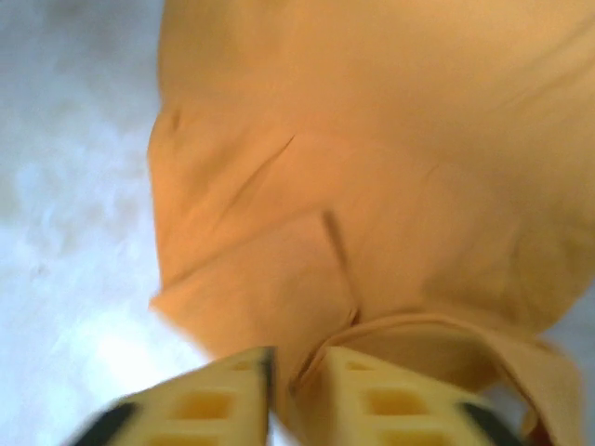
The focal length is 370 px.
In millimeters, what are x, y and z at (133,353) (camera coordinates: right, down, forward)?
(-69, 54, 154)

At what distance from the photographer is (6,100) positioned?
189 millimetres

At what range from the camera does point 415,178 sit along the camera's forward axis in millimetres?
161

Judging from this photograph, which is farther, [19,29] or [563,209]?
[19,29]

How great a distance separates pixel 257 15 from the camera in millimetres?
187

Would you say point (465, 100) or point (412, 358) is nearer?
point (412, 358)

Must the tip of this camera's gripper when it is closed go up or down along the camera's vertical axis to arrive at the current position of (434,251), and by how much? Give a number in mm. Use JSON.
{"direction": "up", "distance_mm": 25}

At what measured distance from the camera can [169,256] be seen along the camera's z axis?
0.529ft

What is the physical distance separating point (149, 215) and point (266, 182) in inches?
2.21

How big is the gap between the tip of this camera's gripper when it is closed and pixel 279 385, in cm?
5.7

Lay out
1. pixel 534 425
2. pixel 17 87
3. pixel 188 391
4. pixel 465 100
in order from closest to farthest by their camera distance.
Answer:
pixel 188 391 < pixel 534 425 < pixel 465 100 < pixel 17 87

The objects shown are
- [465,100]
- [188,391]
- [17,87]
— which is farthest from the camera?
[17,87]

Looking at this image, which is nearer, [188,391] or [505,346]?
[188,391]

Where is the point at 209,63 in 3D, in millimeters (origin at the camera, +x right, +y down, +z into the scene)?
(-44, -82, 183)

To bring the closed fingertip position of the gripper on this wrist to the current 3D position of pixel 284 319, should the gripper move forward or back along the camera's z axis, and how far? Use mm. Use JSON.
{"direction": "forward", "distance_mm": 56}

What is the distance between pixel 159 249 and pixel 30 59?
133 millimetres

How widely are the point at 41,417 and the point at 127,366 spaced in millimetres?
41

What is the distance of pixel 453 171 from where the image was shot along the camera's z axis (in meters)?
0.160

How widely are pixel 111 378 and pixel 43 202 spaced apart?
0.090m

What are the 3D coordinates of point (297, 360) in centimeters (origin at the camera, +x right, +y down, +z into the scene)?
(0.0, 5.3, 14.6)

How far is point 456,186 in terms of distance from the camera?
6.25 inches

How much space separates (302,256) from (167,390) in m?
0.092

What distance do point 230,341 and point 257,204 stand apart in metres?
0.059

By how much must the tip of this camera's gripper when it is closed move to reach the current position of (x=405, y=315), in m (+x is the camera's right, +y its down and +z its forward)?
(0.042, 0.000, 0.052)

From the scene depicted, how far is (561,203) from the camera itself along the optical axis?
15.3cm

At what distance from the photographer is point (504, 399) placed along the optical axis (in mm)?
137

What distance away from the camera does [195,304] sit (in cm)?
15.3
